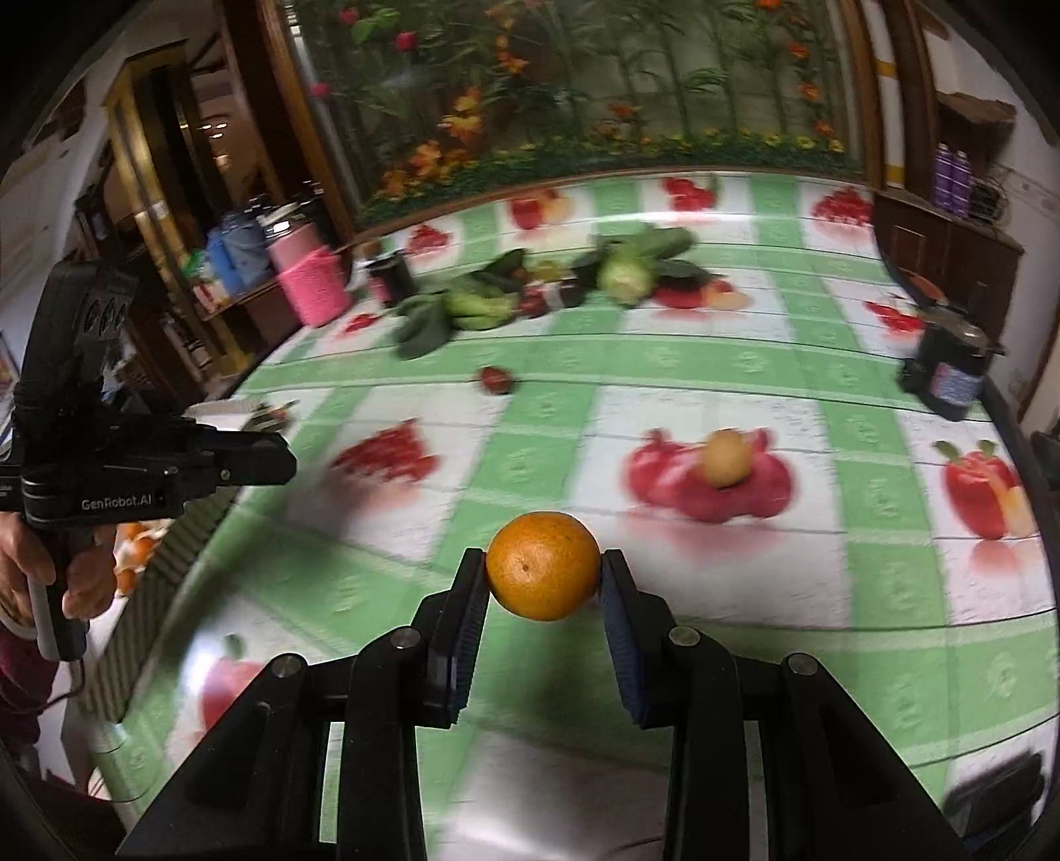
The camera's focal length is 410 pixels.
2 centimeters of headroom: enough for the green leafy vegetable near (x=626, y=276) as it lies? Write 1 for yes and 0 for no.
0

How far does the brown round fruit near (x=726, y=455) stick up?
2.3 centimeters

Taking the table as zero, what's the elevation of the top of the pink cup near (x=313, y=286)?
9.6 centimeters

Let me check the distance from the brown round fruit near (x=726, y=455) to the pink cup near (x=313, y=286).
54.2 centimeters

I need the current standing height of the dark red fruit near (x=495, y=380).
1.6 centimeters

